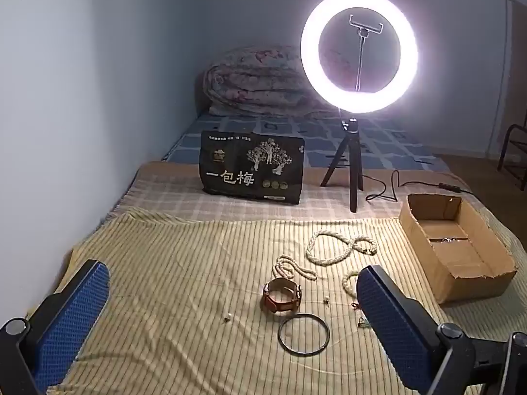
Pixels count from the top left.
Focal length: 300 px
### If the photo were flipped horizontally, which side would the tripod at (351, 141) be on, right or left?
left

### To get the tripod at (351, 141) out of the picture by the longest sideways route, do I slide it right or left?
left

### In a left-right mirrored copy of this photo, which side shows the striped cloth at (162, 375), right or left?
right

